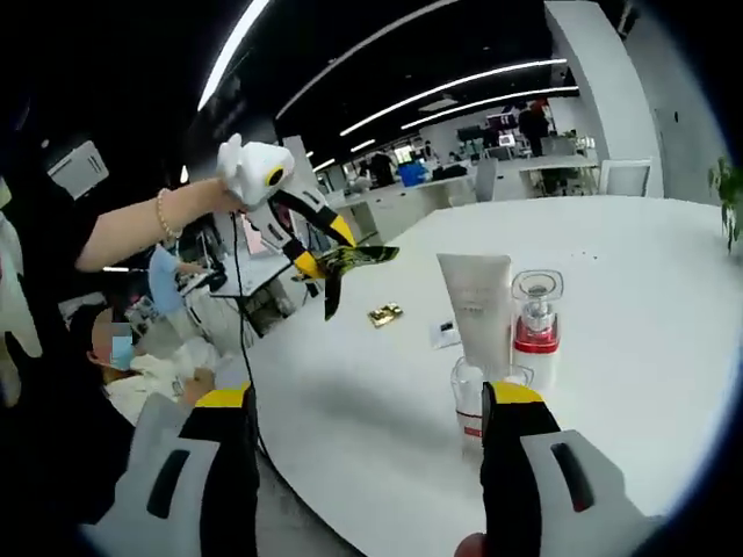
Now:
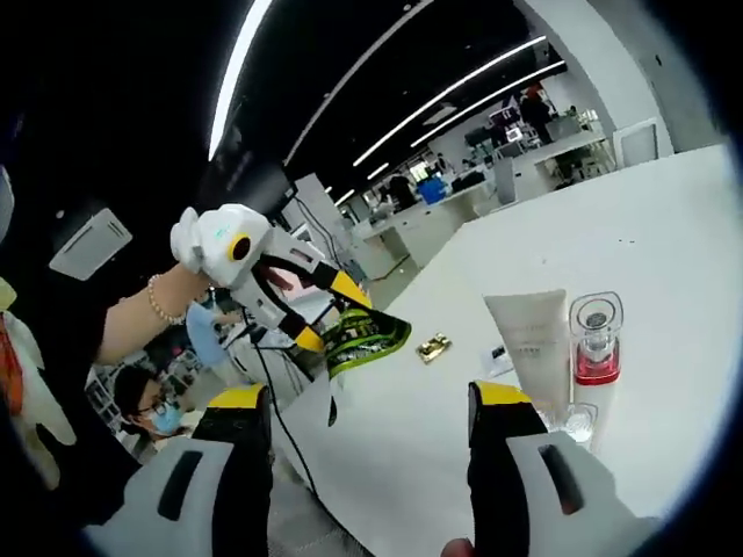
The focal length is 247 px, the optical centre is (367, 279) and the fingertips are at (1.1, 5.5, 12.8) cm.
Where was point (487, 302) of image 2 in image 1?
[439, 259]
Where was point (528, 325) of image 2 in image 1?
[474, 287]
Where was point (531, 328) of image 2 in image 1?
[476, 290]
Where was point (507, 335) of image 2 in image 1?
[455, 295]
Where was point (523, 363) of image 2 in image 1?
[466, 323]
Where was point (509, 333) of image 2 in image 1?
[456, 293]
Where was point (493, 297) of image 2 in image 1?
[446, 255]
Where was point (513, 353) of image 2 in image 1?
[458, 312]
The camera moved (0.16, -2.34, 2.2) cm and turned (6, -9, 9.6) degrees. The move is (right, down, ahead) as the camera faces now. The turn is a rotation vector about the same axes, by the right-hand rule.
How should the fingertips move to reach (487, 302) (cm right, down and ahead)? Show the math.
Match in image 1: (439, 259)
Lens distortion: too large to triangulate
Estimated depth ≈ 15.6 cm
Right of the camera ≈ 8.3 cm
Down from the camera ≈ 1.6 cm
From the fingertips = (right, down, depth) - fingertips = (8.3, 1.6, 15.6) - (1.1, 5.5, 12.8) = (7.2, -3.9, 2.8) cm
Is that point where the fingertips would close? no
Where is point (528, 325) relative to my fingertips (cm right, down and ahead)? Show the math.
Match in image 1: (474, 287)
Lens distortion: too large to triangulate
Estimated depth ≈ 13.3 cm
Right of the camera ≈ 10.4 cm
Down from the camera ≈ 3.0 cm
From the fingertips = (right, down, depth) - fingertips = (10.4, 3.0, 13.3) - (1.1, 5.5, 12.8) = (9.3, -2.5, 0.5) cm
Is that point where the fingertips would close? no
